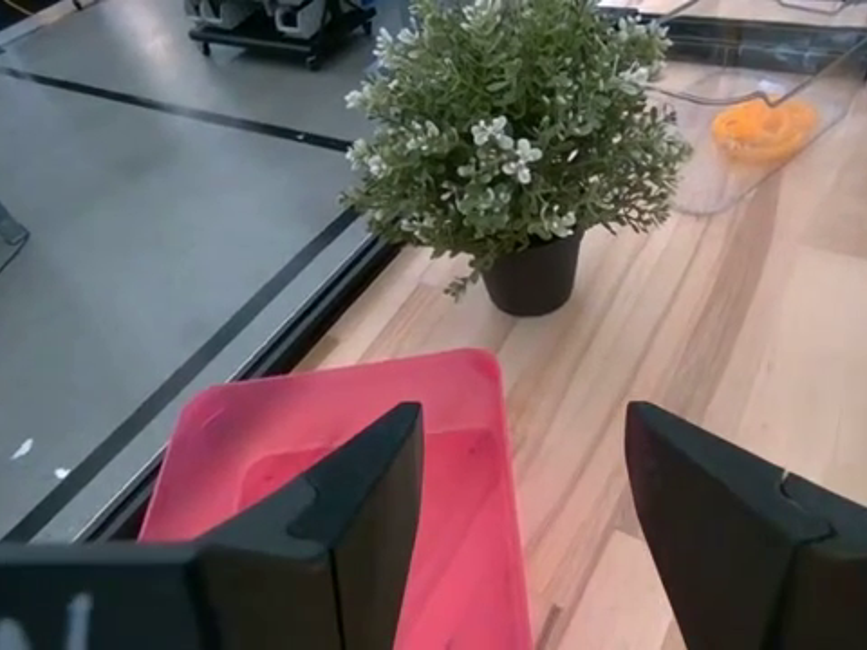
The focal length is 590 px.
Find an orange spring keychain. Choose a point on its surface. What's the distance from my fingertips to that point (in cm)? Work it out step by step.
Where the fingertips would meet: pixel (528, 432), depth: about 11.0 cm
Orange spring keychain: pixel (761, 132), depth: about 54.6 cm
Ahead = object depth - fingertip depth = 54.6 - 11.0 = 43.6 cm
Right of the fingertips: about 25.9 cm
Down from the fingertips: about -20.5 cm
Total distance = sqrt(ahead^2 + right^2 + down^2) = sqrt(43.6^2 + 25.9^2 + (-20.5)^2) = 54.7 cm
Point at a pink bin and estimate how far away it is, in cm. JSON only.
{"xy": [262, 425], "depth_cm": 37.5}
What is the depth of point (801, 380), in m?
0.373
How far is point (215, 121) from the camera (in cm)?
267.3
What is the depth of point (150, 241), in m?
2.127
